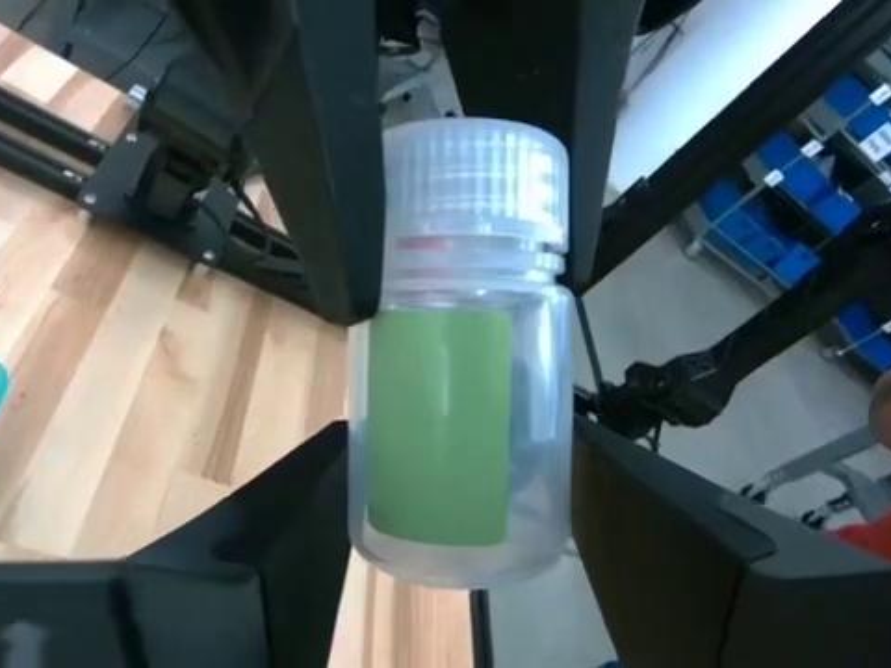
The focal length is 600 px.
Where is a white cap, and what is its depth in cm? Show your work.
Location: (474, 167)
Edges: (473, 234), (479, 119)
Size in the image = √((479 − 473)² + (234 − 119)²) = 115 px
Actual size ≈ 1.7 cm
Distance from the camera = focal length × actual size ÷ size in the image = 600 × 1.7 ÷ 115 = 8.9 cm
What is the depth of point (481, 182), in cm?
8.4
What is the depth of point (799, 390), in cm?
371.2
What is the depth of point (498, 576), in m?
0.083
